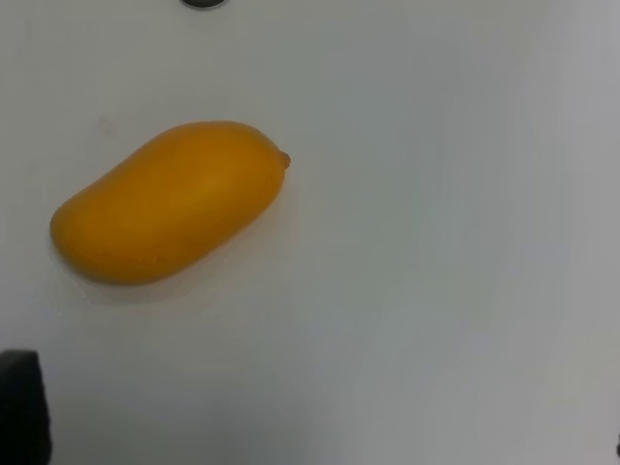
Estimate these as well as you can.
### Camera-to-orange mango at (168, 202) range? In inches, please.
Approx. 13.4 inches

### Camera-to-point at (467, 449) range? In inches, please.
Approx. 12.9 inches

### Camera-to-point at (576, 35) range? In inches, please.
Approx. 17.2 inches

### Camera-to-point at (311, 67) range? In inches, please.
Approx. 17.2 inches

